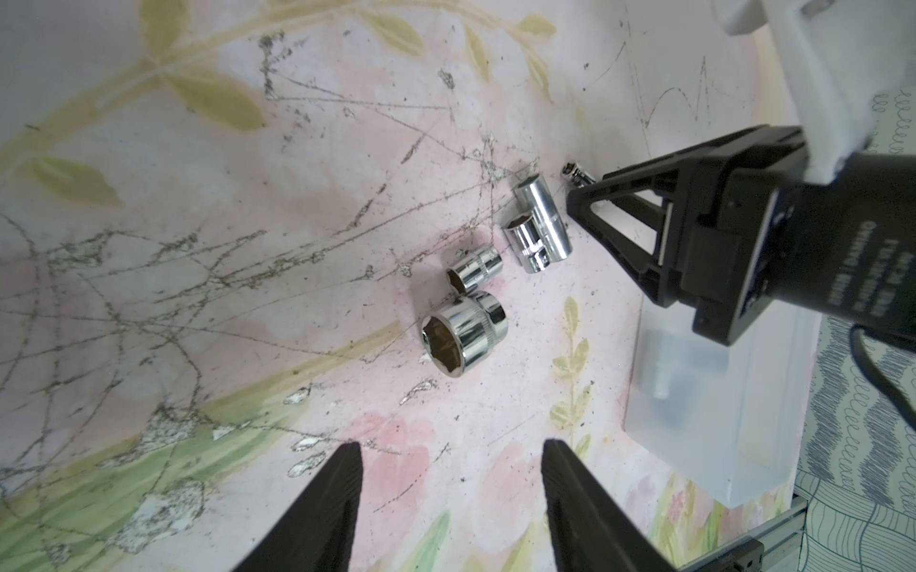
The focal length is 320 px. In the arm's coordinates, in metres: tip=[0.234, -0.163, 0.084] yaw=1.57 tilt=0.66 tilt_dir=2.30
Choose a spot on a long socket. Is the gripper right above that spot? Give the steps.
Long socket: pixel (542, 213)
Going straight down, the gripper lands at: (381, 384)
Offset right in the image ≈ 0.086 m
Offset up in the image ≈ 0.079 m
Image right, in the arm's axes = (cos(yaw), sin(yaw)) = (cos(1.57), sin(1.57)) = (0.001, 1.000)
Image up, in the arm's axes = (-sin(yaw), cos(yaw)) = (-1.000, 0.001)
Move = offset right × image right + offset up × image up = 0.086 × (0.001, 1.000) + 0.079 × (-1.000, 0.001) = (-0.079, 0.086) m
New position = tip + move = (0.234, -0.163) + (-0.079, 0.086) = (0.155, -0.077) m
Distance to move = √((-0.079)² + 0.086²) = 0.117 m
Lined up (within 0.02 m)? 0.117 ≥ 0.02, so no
